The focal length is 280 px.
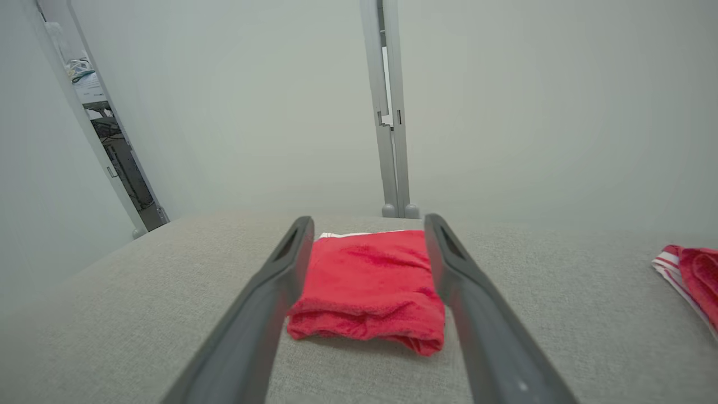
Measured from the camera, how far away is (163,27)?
0.81m

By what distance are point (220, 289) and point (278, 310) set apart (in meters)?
0.33

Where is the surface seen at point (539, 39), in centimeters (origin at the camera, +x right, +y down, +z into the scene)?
(35.8, -32.2, 53.6)

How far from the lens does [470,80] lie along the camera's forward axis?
0.61 metres

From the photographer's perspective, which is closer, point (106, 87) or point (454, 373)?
point (454, 373)

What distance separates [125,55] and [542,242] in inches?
50.54

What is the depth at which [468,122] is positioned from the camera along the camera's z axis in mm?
649

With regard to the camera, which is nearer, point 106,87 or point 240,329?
point 240,329

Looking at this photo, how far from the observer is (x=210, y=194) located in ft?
3.48

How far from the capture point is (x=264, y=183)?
3.100ft

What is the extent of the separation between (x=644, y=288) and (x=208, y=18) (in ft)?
3.41

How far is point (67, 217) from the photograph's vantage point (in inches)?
29.92

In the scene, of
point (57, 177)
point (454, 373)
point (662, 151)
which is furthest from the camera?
point (57, 177)

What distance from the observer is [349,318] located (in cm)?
23.7

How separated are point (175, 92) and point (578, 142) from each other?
1146mm

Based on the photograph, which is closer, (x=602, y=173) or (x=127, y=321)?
(x=127, y=321)

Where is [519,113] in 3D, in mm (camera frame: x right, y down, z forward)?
(353, -194, 604)

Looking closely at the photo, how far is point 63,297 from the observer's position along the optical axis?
1.346 ft

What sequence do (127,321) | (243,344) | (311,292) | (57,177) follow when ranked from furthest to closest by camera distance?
(57,177) → (127,321) → (311,292) → (243,344)

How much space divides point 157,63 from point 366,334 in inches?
42.23

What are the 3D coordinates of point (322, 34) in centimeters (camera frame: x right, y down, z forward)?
(-8.8, -41.0, 67.4)

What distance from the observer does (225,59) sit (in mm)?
786

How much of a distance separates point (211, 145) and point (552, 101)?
3.234 feet
